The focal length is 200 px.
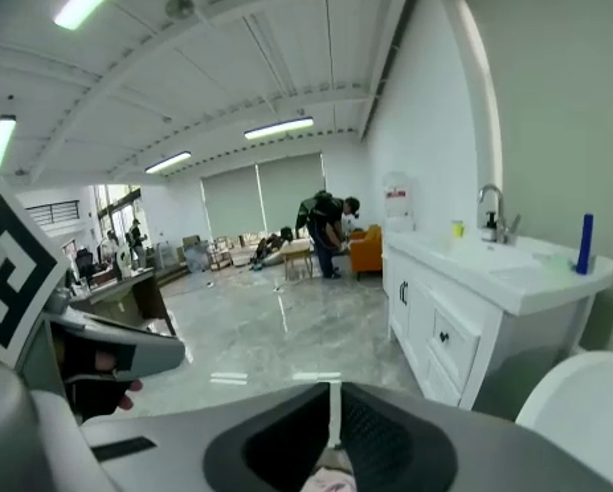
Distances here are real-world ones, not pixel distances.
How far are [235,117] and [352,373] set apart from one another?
383.8cm

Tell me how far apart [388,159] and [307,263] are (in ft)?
6.968

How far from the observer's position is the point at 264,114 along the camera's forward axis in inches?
119.55

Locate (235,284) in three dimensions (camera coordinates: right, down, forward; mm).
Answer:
(-1274, 646, 3453)

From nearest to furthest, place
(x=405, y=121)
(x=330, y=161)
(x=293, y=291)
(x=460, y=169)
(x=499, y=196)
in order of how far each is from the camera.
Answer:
(x=499, y=196) < (x=460, y=169) < (x=405, y=121) < (x=293, y=291) < (x=330, y=161)

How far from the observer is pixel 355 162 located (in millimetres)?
4487

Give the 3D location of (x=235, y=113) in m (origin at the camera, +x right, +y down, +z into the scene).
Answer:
(-1.197, -2.186, 3.084)

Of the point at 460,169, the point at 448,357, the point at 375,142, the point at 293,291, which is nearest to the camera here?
the point at 448,357

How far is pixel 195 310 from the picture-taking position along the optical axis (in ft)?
8.314

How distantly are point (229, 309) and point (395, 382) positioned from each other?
210.2 cm

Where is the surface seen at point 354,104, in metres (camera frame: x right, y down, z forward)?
(0.745, -2.513, 3.200)

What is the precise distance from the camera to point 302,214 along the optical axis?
9.492 ft

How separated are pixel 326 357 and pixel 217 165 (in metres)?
5.119

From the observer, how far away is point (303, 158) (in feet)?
15.353

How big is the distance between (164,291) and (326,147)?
474.5 centimetres

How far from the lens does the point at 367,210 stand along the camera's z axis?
181.57 inches

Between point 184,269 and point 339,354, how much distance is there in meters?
5.197

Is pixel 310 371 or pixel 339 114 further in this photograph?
pixel 339 114

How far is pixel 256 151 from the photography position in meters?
4.721

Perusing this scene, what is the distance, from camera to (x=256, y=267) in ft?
14.321

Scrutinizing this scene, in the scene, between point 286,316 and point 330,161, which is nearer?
point 286,316

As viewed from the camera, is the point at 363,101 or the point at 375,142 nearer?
the point at 363,101

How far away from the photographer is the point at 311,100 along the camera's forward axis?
2.834m
